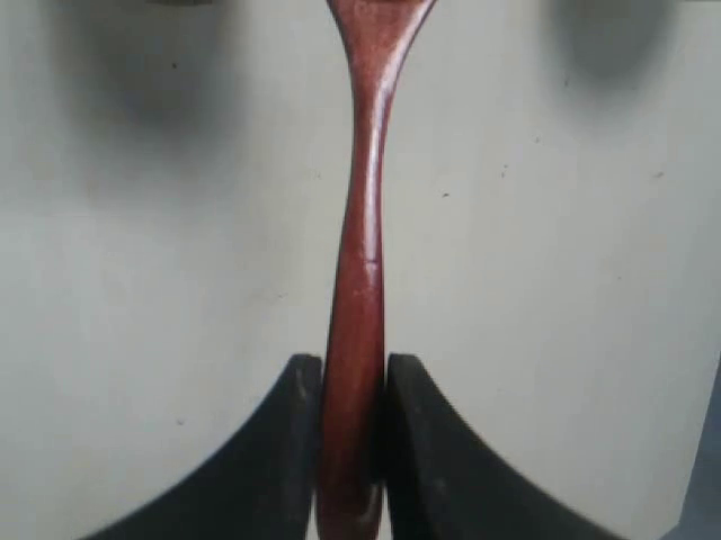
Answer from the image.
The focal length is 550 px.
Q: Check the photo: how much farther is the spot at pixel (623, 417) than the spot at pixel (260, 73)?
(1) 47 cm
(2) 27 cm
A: (2) 27 cm
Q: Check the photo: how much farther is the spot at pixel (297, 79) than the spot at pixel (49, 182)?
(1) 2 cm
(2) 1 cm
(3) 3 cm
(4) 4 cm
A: (4) 4 cm
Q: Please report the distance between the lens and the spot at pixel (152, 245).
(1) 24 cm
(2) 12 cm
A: (1) 24 cm
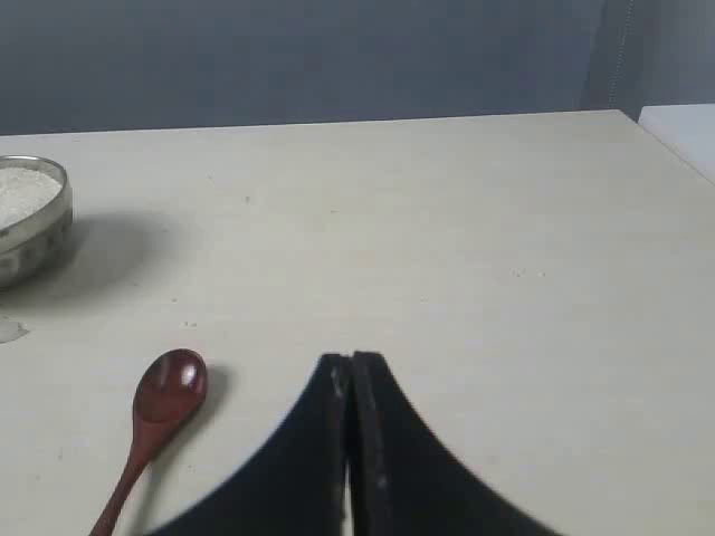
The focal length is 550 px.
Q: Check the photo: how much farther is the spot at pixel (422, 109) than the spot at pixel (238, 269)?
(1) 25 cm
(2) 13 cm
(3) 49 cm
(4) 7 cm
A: (3) 49 cm
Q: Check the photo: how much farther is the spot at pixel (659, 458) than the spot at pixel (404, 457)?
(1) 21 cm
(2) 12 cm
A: (1) 21 cm
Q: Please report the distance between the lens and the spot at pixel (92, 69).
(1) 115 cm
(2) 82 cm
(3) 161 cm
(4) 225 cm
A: (2) 82 cm
